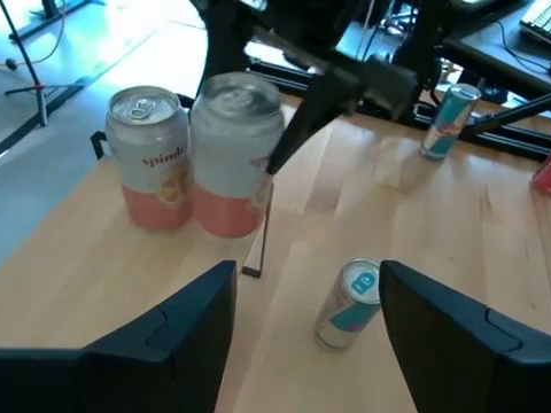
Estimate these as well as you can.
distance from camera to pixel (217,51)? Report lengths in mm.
263 mm

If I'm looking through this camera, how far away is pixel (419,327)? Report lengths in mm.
82 mm

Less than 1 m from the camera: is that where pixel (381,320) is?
yes

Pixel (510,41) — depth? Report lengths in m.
0.931 m

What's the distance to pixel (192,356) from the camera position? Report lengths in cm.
6.6 cm

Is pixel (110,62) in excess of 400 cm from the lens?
no

